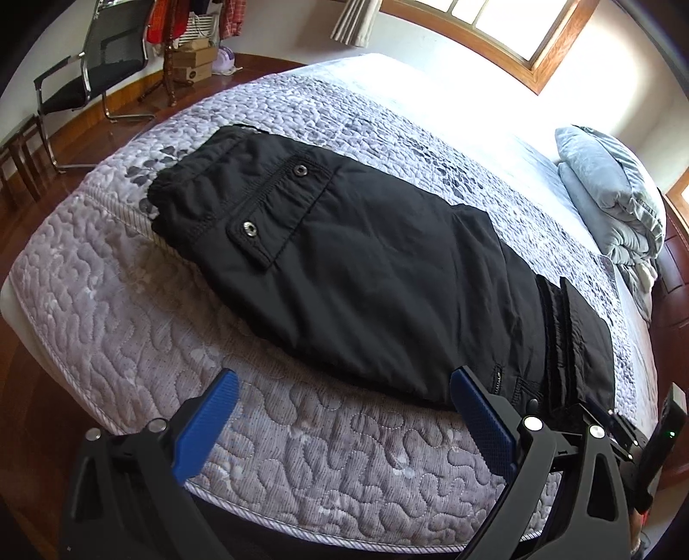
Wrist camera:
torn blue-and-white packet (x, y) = Not visible
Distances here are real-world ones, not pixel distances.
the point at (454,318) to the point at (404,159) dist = 32.2 centimetres
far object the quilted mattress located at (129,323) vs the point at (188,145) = The point at (188,145)
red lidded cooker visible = No
